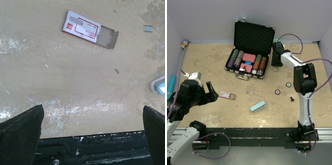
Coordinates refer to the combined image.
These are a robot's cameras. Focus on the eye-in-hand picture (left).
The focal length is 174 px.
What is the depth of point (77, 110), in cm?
35.9
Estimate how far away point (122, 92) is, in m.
0.39
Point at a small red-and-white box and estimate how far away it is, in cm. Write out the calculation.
Position in the image: (84, 27)
Opposite edges: (65, 20), (115, 41)
Size in the image = √((115 - 65)² + (41 - 20)²) = 54 px
Actual size ≈ 11.0 cm
Depth = focal length · actual size / size in the image = 174 · 11.0 / 54 = 35.4 cm
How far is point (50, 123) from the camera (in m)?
0.34
